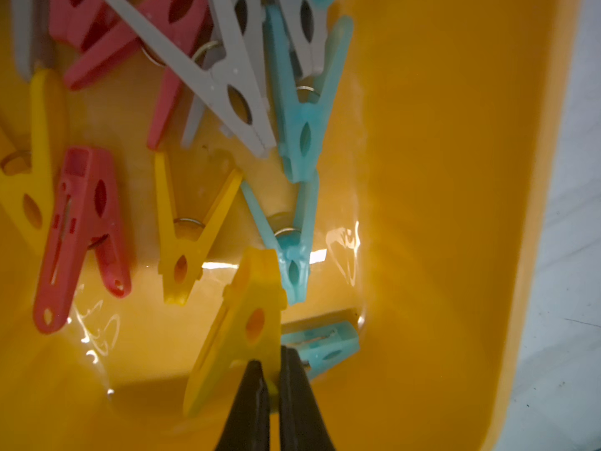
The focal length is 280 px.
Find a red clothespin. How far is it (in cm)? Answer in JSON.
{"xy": [85, 220], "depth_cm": 9.4}
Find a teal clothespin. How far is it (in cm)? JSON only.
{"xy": [301, 118], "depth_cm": 10.0}
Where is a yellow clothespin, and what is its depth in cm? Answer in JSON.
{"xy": [243, 337], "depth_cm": 8.1}
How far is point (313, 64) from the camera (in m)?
0.097
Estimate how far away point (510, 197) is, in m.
0.075
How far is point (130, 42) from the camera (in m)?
0.089
